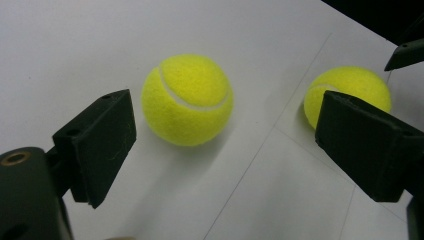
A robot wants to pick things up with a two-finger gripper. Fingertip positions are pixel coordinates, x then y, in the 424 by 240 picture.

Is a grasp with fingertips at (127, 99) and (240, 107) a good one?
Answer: Yes

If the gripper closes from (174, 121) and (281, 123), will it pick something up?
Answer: No

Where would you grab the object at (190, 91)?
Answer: [[126, 92], [242, 120]]

